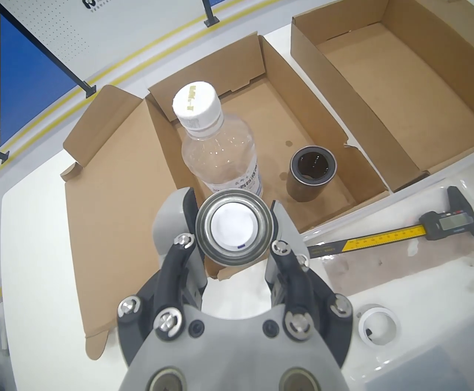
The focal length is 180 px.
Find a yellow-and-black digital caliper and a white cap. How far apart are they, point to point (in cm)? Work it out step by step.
Yellow-and-black digital caliper: pixel (388, 234), depth ≈ 21.7 cm
White cap: pixel (197, 106), depth ≈ 10.7 cm
Gap in the image plane ≈ 24.2 cm
Depth gap = 21.7 - 10.7 = 11.0 cm
Total distance = √(gap in the image plane² + depth gap²) = √(24.2² + 11.0²) = 26.6 cm
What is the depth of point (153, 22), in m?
1.596
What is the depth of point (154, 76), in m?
1.629
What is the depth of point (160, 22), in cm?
161.8
